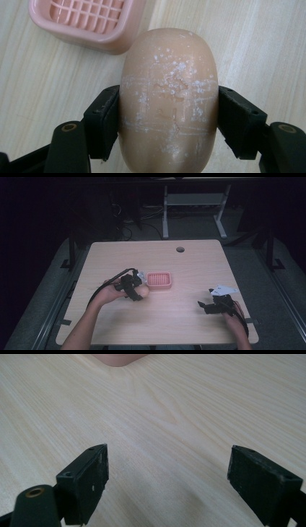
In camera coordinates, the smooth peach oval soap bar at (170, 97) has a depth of 0.074 m.
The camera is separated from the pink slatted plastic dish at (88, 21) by 0.128 m.
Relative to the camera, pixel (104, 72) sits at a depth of 0.155 m.
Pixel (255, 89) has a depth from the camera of 0.148 m.
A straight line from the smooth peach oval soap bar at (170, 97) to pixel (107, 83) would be 0.096 m long.
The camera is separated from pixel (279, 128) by 0.064 m.
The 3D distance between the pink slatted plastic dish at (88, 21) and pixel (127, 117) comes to 0.093 m.
